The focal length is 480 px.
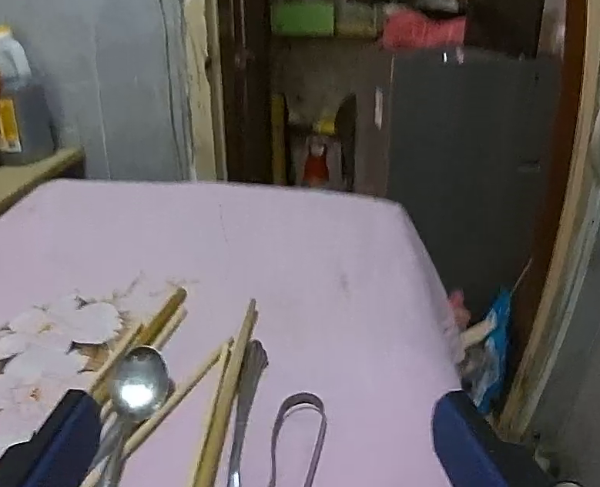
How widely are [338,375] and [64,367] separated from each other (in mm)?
179

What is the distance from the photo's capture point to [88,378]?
275 mm

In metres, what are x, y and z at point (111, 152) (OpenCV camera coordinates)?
(-0.338, -0.168, 0.800)

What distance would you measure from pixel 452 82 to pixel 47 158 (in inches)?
35.50

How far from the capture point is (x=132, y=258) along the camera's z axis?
1.344 ft

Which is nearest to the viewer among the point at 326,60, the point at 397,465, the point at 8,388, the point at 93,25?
the point at 397,465

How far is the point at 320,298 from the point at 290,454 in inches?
5.84

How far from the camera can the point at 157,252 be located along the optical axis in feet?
1.377

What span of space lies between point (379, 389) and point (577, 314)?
0.811 meters

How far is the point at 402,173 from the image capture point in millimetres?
1153

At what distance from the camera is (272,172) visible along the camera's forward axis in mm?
1779

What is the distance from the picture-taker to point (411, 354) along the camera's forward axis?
294 millimetres

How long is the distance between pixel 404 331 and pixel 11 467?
280 mm

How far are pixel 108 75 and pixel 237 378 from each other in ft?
2.171

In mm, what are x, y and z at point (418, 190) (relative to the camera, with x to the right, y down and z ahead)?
(301, -135, 1173)

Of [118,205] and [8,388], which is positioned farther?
[118,205]

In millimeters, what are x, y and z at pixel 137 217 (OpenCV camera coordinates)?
(-173, -29, 485)

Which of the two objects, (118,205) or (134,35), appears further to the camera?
(134,35)

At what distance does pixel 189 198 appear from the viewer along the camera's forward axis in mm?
526

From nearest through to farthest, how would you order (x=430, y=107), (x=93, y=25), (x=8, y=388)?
(x=8, y=388), (x=93, y=25), (x=430, y=107)

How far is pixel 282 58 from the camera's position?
1918mm

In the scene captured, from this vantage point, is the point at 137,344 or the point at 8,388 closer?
the point at 8,388

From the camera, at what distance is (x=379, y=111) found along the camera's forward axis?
3.879 ft
